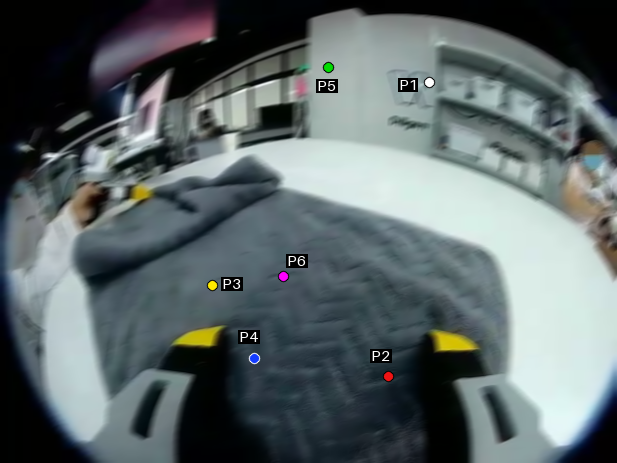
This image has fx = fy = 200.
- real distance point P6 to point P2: 10.7 cm.
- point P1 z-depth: 158.1 cm.
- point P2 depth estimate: 9.1 cm.
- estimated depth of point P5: 198.8 cm.
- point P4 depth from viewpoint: 10.2 cm.
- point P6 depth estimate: 16.0 cm.
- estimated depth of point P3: 14.9 cm.
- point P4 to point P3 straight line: 7.7 cm.
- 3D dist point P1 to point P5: 132.0 cm.
